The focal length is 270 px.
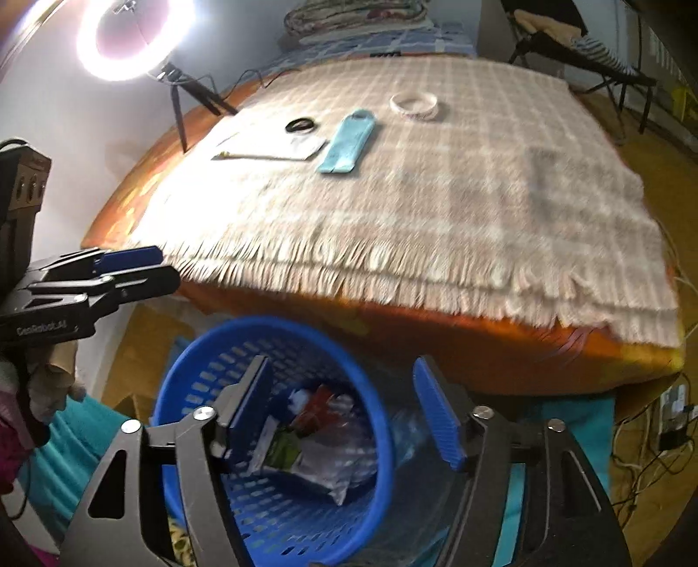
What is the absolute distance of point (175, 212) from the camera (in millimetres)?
289

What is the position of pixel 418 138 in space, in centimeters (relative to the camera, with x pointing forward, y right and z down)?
(22.6, 7.3, -14.8)

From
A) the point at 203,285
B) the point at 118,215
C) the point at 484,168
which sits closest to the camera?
the point at 484,168

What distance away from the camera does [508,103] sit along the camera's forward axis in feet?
0.798

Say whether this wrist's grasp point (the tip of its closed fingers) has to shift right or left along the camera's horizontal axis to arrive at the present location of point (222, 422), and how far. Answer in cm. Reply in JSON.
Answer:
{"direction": "left", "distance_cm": 3.6}

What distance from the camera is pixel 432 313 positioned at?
0.154 metres

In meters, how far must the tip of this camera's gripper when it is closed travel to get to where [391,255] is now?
0.081

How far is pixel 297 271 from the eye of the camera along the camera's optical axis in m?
0.190

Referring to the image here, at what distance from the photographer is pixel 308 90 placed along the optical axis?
0.373 meters

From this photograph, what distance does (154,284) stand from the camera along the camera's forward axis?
0.131m

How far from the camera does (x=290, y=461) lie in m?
0.318

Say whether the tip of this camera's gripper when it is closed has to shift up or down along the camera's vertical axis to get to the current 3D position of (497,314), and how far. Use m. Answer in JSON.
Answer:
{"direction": "up", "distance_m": 0.022}

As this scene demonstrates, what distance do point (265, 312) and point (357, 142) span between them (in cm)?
18.1

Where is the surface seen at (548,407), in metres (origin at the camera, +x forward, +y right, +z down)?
(0.211, 0.224, 0.128)

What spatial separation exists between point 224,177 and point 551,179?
0.350 metres

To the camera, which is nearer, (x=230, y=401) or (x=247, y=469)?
(x=230, y=401)

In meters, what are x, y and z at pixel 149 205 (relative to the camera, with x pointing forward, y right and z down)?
(0.335, -0.311, -0.136)

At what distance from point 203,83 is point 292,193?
1.062m

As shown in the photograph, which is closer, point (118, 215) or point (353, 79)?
point (353, 79)

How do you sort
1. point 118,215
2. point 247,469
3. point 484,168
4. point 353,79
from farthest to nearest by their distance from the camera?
point 118,215 > point 353,79 > point 247,469 > point 484,168

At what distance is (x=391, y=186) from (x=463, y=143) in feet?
0.309

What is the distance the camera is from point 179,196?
0.306m

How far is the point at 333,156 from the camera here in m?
0.231

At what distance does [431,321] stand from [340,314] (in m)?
0.063

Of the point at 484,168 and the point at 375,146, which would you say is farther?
the point at 375,146

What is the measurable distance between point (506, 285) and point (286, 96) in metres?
0.468

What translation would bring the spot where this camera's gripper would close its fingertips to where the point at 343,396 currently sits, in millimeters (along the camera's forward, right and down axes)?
(261, -1, 127)
